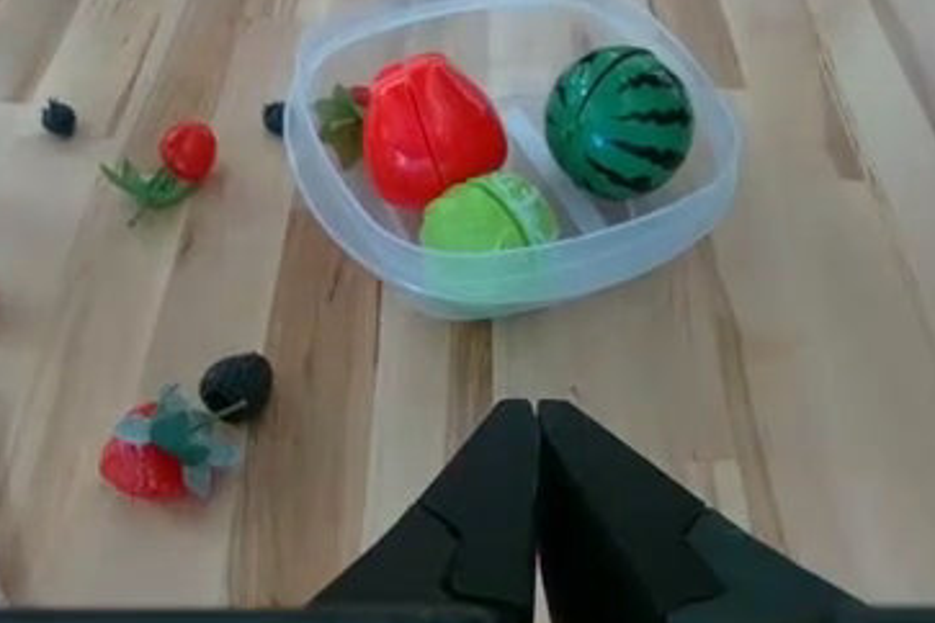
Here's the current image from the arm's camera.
Compute the left/right, up/down and forward/back components of the move to the striped melon, in the hand frame.
Answer:
The fingertips will meet the striped melon after a gripper-frame move of 0.044m to the right, 0.016m up and 0.229m forward.
Distance from the end of the fingers to the red fruit at x=189, y=148, please.
Answer:
Measured from the fingertips, the red fruit at x=189, y=148 is 0.299m away.
